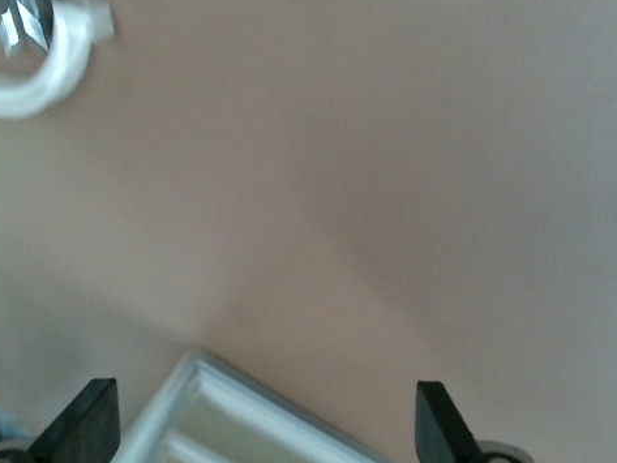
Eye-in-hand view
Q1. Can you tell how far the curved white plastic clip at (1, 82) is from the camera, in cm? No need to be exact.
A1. By my estimate, the curved white plastic clip at (1, 82) is 37 centimeters from the camera.

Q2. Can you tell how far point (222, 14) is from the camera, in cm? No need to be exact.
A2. By my estimate, point (222, 14) is 30 centimeters from the camera.

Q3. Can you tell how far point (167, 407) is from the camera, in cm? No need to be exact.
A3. By my estimate, point (167, 407) is 46 centimeters from the camera.

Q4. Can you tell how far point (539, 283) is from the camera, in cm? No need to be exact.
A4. By my estimate, point (539, 283) is 36 centimeters from the camera.

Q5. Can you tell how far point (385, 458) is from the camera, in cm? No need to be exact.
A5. By my estimate, point (385, 458) is 54 centimeters from the camera.

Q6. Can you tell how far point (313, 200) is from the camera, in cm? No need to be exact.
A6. By my estimate, point (313, 200) is 37 centimeters from the camera.

